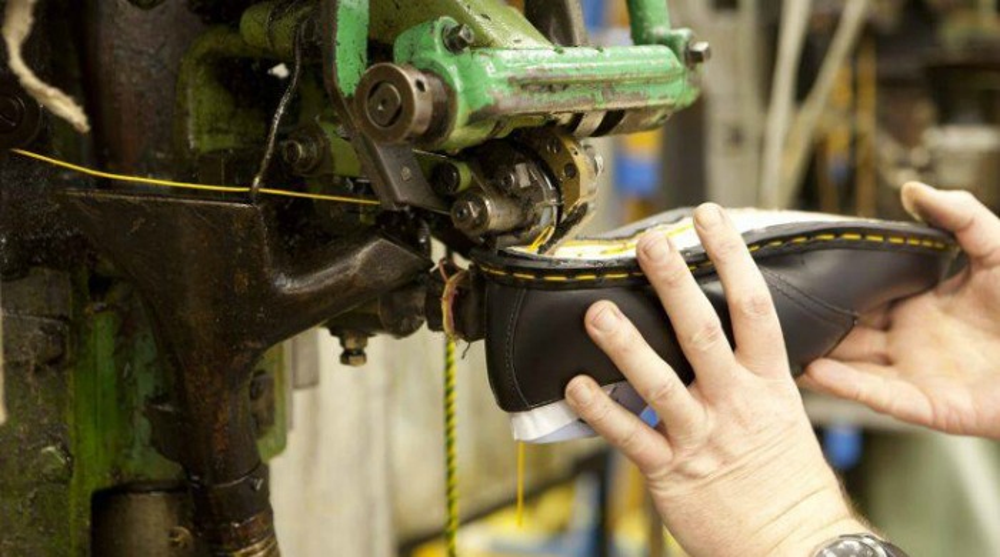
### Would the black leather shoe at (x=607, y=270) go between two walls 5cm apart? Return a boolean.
false

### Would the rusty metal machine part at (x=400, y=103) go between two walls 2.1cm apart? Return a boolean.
false

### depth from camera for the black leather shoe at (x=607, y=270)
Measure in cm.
approximately 91.7cm

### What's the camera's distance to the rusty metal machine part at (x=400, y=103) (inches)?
approximately 32.2in

